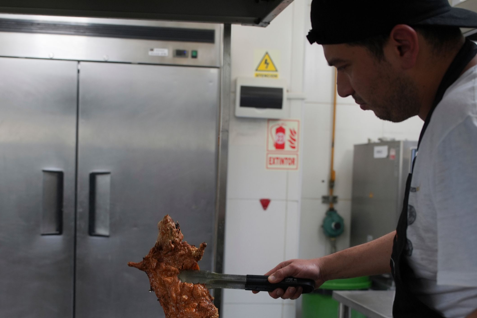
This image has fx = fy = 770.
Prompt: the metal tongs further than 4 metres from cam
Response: nope

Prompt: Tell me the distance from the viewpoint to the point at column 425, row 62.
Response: 1.34 metres

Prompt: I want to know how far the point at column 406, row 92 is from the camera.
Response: 1.38 metres

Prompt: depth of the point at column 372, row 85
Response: 1.39 metres

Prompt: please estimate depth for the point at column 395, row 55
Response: 1.35 metres

